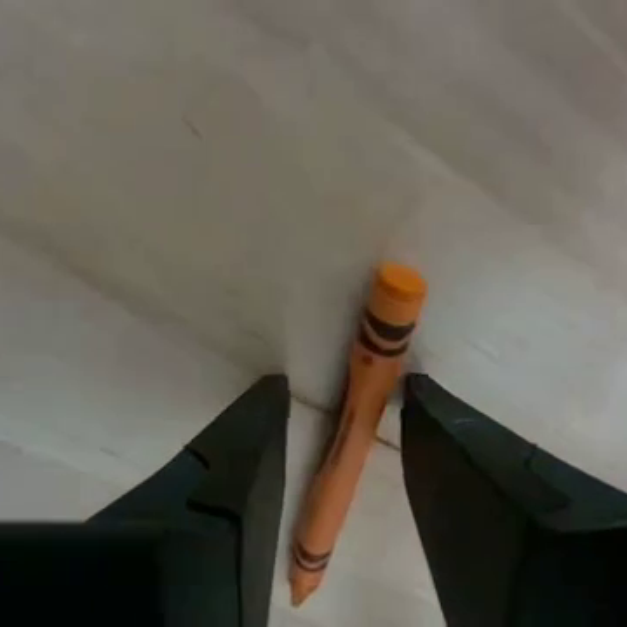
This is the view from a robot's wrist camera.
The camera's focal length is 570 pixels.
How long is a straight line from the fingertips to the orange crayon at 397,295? 2.7cm
